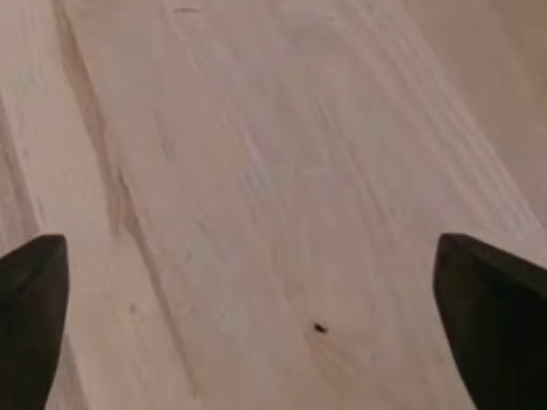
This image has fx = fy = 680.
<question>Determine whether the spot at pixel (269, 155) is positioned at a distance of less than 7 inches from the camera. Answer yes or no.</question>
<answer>No</answer>
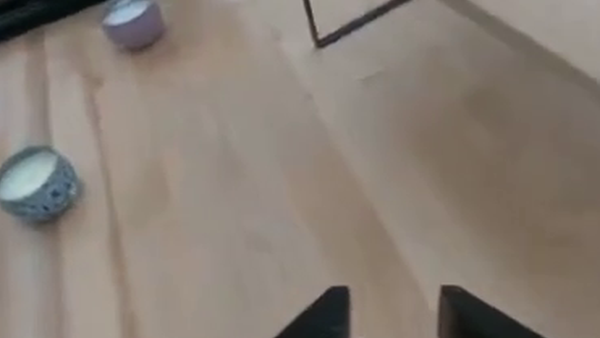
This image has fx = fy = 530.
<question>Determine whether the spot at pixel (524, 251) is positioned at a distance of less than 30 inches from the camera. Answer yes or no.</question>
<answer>Yes</answer>
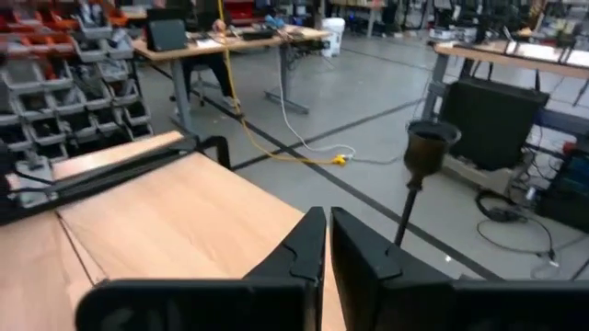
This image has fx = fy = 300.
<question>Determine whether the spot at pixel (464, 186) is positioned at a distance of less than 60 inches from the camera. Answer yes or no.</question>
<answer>No</answer>
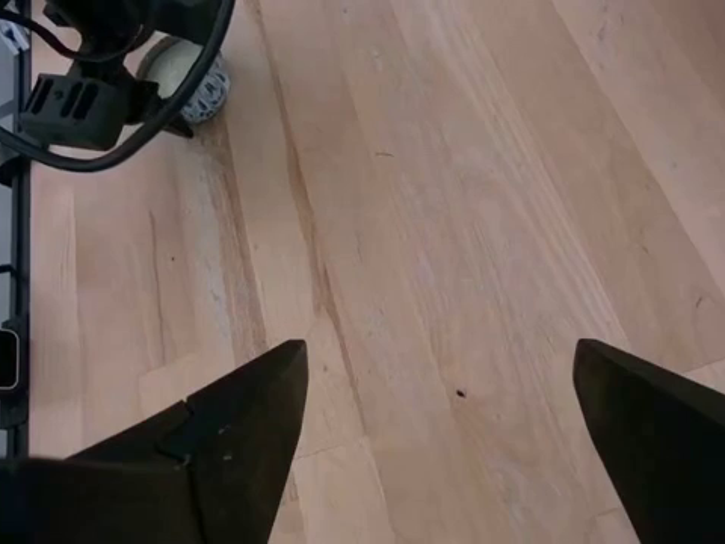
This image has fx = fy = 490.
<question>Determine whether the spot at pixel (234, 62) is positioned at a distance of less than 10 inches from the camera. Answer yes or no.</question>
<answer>No</answer>
